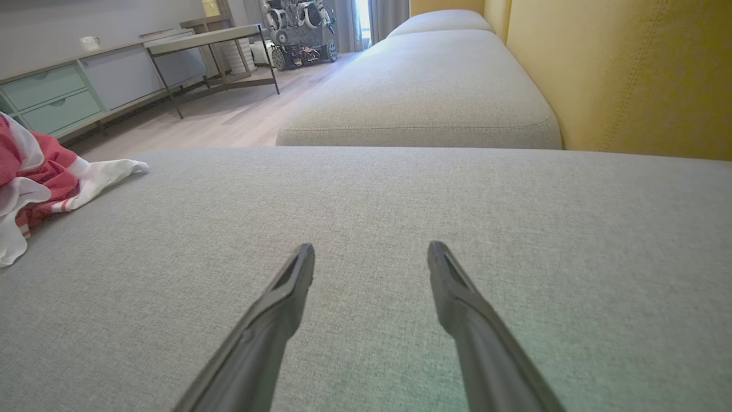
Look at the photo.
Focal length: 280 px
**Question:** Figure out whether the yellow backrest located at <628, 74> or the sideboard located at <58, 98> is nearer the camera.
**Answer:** The yellow backrest

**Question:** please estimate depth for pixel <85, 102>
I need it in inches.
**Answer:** 65.5 in

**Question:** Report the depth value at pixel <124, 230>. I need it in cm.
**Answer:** 26.7 cm

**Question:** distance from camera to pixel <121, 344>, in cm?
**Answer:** 17.1 cm

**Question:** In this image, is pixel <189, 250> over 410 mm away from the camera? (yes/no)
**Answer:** No

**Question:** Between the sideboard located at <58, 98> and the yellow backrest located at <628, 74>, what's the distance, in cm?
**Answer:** 250.9 cm

